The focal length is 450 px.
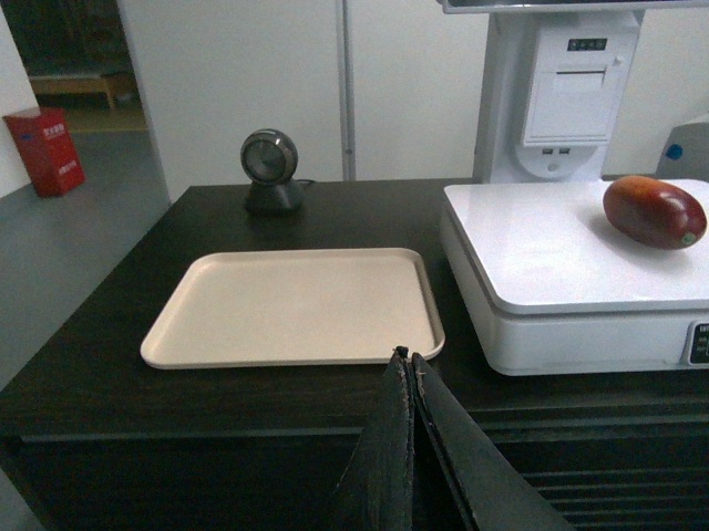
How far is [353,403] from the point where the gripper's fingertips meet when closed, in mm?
300

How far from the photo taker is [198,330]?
0.476 meters

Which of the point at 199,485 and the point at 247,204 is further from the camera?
the point at 247,204

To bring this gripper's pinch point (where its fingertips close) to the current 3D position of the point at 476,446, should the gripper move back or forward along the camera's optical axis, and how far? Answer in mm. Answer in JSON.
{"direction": "back", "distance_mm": 29}

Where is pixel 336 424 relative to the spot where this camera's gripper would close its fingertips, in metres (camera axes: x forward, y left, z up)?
(0.279, 0.033, -0.105)

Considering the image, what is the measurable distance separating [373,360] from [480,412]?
10.6 cm

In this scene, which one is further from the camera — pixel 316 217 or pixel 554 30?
pixel 316 217

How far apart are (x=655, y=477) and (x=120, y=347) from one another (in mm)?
535

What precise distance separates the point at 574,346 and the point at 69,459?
456mm

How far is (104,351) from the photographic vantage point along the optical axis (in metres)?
0.453

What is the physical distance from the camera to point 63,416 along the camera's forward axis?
1.256ft

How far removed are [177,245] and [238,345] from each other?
28.0cm

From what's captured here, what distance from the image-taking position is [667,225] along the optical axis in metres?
0.391

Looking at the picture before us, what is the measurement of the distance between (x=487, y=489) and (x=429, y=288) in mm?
456

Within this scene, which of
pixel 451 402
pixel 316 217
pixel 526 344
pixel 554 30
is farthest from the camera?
pixel 316 217

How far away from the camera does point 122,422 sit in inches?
14.92

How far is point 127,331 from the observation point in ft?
1.580

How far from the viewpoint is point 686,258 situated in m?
0.411

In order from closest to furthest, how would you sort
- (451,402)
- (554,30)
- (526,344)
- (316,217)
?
(451,402)
(526,344)
(554,30)
(316,217)

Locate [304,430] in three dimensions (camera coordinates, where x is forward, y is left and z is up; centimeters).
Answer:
(38.2, 5.2, -13.4)

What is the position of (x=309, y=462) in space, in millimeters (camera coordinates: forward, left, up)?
(395, 49, -167)

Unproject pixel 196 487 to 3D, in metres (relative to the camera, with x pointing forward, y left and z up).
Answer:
(0.414, 0.157, -0.199)

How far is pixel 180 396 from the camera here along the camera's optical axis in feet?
1.305

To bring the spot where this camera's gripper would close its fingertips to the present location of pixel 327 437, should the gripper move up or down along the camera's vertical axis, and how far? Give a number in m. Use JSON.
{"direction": "down", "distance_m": 0.118}

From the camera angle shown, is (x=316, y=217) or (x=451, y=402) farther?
(x=316, y=217)

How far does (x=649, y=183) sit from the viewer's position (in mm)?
428

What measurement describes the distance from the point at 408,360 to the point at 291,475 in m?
0.354
